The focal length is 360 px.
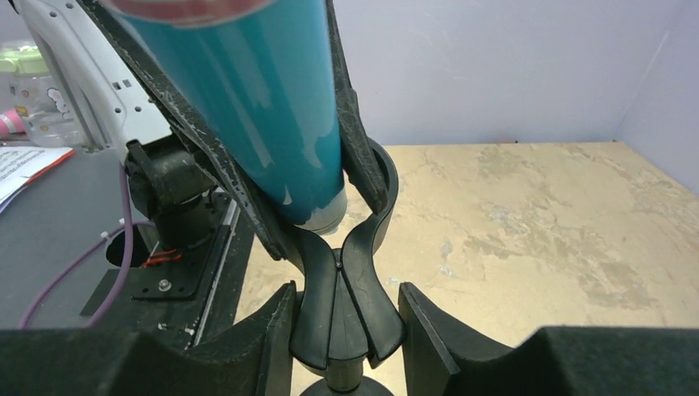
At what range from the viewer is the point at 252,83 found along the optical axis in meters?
0.067

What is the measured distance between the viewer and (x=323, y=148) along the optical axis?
9.8cm

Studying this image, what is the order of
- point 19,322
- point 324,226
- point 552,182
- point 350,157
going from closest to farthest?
1. point 350,157
2. point 324,226
3. point 19,322
4. point 552,182

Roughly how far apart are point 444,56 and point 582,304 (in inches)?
17.75

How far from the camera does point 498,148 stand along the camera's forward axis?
2.281ft

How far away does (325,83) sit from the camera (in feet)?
0.264

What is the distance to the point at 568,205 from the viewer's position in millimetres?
553

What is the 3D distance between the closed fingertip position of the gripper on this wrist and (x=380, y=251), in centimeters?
33.0

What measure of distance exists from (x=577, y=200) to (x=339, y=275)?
56.5 centimetres

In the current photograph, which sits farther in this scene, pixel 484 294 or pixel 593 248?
pixel 593 248

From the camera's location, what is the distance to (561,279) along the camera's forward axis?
43.5 cm

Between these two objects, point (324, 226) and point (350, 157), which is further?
point (324, 226)

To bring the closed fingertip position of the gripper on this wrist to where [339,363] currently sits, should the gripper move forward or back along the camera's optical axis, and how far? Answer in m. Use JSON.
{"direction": "back", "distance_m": 0.031}

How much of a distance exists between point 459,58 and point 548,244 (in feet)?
1.172

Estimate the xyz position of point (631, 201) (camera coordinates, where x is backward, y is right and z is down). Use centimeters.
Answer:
(-56.2, 43.9, -0.1)

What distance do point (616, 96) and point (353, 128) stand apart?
2.592ft

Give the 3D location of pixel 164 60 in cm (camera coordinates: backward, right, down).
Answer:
(-6.2, -3.4, -2.5)

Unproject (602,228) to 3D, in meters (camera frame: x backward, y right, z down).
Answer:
(-0.510, 0.356, 0.038)

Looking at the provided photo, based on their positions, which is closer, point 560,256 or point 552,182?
point 560,256

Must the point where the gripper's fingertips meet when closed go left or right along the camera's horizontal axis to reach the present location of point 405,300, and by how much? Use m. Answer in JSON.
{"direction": "right", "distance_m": 0.019}

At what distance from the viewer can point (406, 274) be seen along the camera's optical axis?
17.41 inches

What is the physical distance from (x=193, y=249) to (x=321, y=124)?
0.426 m

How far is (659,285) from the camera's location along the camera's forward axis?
42.8 centimetres

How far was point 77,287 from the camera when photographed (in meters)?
0.410

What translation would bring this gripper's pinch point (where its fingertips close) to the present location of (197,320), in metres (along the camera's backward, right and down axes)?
(-0.236, -0.168, 0.091)

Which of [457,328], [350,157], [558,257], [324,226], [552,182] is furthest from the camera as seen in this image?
[552,182]
